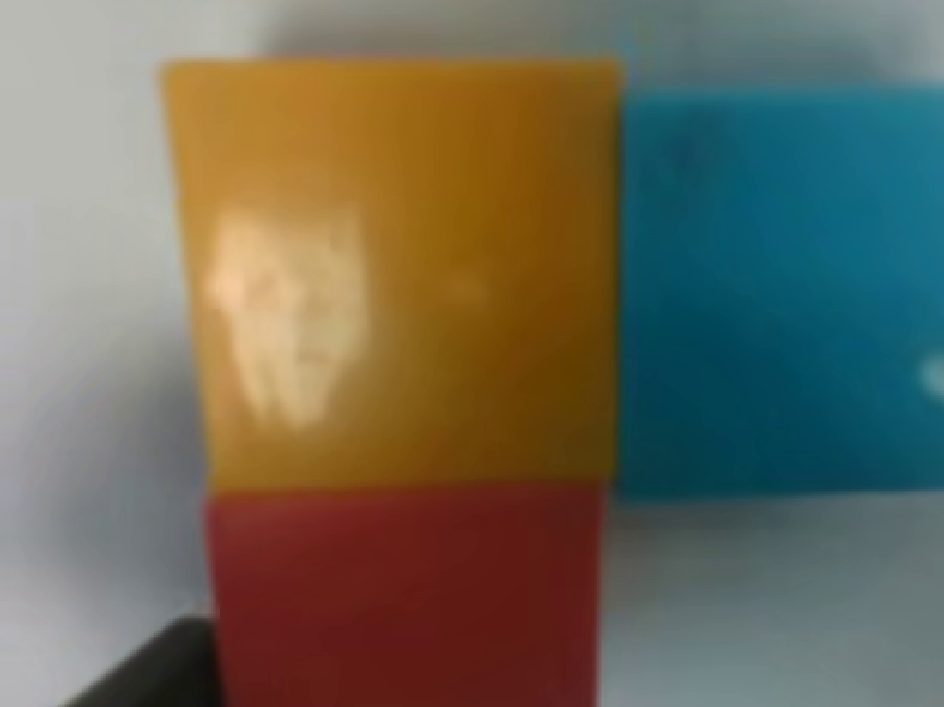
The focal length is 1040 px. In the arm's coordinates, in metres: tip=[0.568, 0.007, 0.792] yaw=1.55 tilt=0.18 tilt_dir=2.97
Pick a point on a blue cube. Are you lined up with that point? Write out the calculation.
Blue cube: at (824, 289)
Spot straight below the gripper: (574, 652)
Gap right in the image ≈ 0.024 m
Gap up in the image ≈ 0.043 m
Image right, in the arm's axes = (cos(yaw), sin(yaw)) = (cos(1.55), sin(1.55)) = (0.021, 1.000)
Image up, in the arm's axes = (-sin(yaw), cos(yaw)) = (-1.000, 0.021)
Move = gap right × image right + gap up × image up = 0.024 × (0.021, 1.000) + 0.043 × (-1.000, 0.021) = (-0.042, 0.025) m
Goal = tip + move = (0.568, 0.007) + (-0.042, 0.025) = (0.526, 0.032) m
Distance to move = √((-0.042)² + 0.025²) = 0.049 m
Lined up (within 0.02 m)? 0.049 ≥ 0.02, so no
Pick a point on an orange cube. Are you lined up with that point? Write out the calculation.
Orange cube: at (404, 270)
Spot straight below the gripper: (574, 652)
Gap right in the image ≈ -0.017 m
Gap up in the image ≈ 0.045 m
Image right, in the arm's axes = (cos(yaw), sin(yaw)) = (cos(1.55), sin(1.55)) = (0.021, 1.000)
Image up, in the arm's axes = (-sin(yaw), cos(yaw)) = (-1.000, 0.021)
Move = gap right × image right + gap up × image up = -0.017 × (0.021, 1.000) + 0.045 × (-1.000, 0.021) = (-0.045, -0.016) m
Goal = tip + move = (0.568, 0.007) + (-0.045, -0.016) = (0.523, -0.009) m
Distance to move = √((-0.045)² + (-0.016)²) = 0.048 m
Lined up (within 0.02 m)? 0.048 ≥ 0.02, so no
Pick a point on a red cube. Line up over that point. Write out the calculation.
Red cube: at (404, 642)
Spot straight below the gripper: (574, 652)
Gap right in the image ≈ -0.018 m
Gap up in the image ≈ 0.006 m
Image right, in the arm's axes = (cos(yaw), sin(yaw)) = (cos(1.55), sin(1.55)) = (0.021, 1.000)
Image up, in the arm's axes = (-sin(yaw), cos(yaw)) = (-1.000, 0.021)
Move = gap right × image right + gap up × image up = -0.018 × (0.021, 1.000) + 0.006 × (-1.000, 0.021) = (-0.006, -0.018) m
Goal = tip + move = (0.568, 0.007) + (-0.006, -0.018) = (0.562, -0.011) m
Distance to move = √((-0.006)² + (-0.018)²) = 0.019 m
Lined up before the move (within 0.02 m)? 0.019 < 0.02, so yes
